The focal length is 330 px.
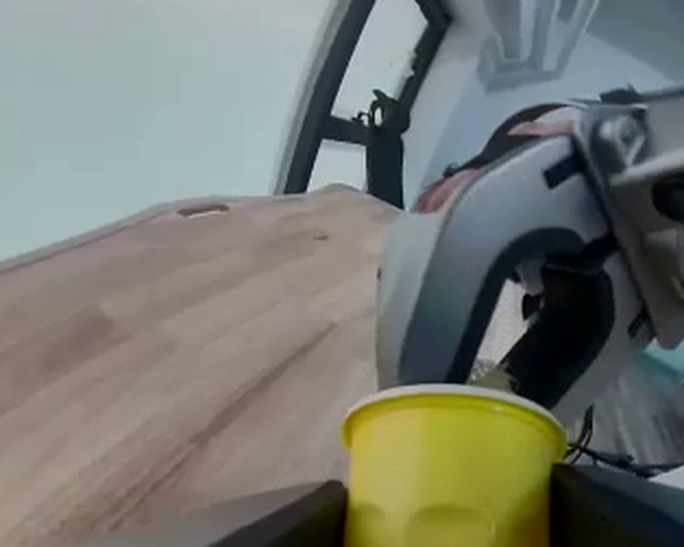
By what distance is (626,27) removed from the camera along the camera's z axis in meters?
1.78

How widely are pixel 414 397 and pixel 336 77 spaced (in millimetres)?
1409

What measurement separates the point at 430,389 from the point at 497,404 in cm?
2.2

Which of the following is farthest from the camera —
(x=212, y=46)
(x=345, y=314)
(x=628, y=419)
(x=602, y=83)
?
(x=602, y=83)

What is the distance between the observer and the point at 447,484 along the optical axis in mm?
78

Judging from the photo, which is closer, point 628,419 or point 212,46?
point 212,46

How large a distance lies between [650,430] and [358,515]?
103.73 inches

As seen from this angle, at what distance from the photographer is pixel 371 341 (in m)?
0.45

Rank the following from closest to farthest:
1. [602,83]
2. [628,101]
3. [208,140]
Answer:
[628,101] → [208,140] → [602,83]

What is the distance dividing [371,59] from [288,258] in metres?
1.35

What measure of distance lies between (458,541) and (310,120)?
1.42 meters

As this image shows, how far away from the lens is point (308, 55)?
1187 mm

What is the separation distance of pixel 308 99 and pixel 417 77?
96.5 centimetres

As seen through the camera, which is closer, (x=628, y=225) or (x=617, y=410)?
(x=628, y=225)

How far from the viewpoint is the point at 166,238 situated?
0.54m

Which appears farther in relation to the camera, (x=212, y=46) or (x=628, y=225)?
(x=212, y=46)

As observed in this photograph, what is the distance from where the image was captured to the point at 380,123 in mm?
1230

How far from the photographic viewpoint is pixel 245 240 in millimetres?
612

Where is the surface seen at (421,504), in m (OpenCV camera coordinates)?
(0.019, 0.065, 0.078)

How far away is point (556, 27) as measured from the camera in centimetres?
151.5

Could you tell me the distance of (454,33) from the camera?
172.3 centimetres

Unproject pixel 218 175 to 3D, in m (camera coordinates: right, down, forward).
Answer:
(-0.431, -0.336, 1.162)

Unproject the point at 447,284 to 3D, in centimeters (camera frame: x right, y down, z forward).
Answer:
(2.7, 0.3, 8.1)
